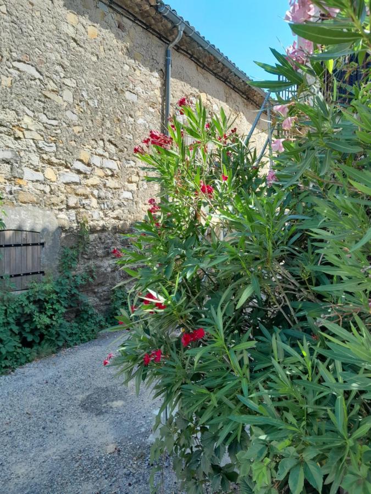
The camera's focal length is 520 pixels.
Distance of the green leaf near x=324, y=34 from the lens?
roughly 41.9in
